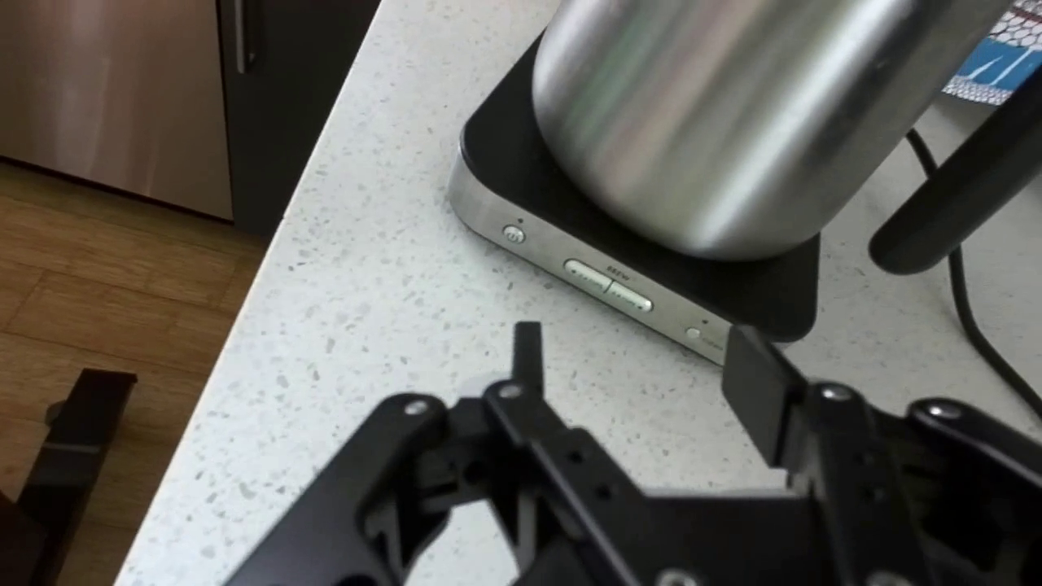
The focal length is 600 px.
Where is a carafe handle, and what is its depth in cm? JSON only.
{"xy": [952, 186], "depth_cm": 17.9}
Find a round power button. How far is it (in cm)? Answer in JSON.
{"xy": [514, 234], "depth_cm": 24.9}
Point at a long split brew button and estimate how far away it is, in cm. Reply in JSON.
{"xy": [602, 283], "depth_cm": 25.0}
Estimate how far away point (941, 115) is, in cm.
53.0
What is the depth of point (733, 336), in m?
0.16
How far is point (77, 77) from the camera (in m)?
0.92
